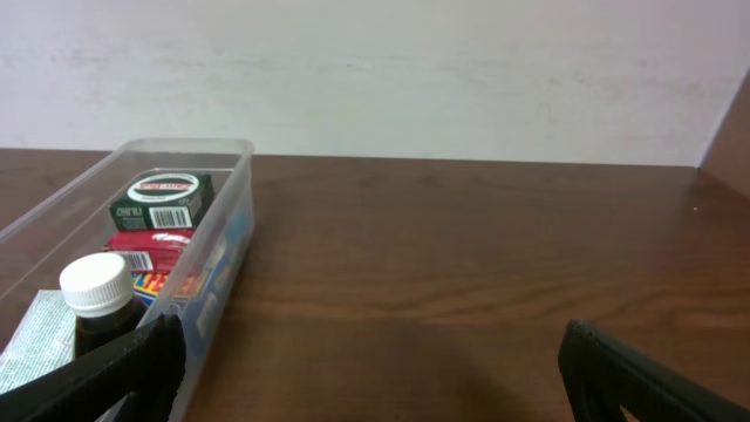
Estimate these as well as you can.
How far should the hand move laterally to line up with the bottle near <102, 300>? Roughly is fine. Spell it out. Left: thirteen centimetres
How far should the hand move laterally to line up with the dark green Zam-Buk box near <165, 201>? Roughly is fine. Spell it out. Left: seventeen centimetres
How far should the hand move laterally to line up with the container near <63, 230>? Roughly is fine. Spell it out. Left: twenty-four centimetres
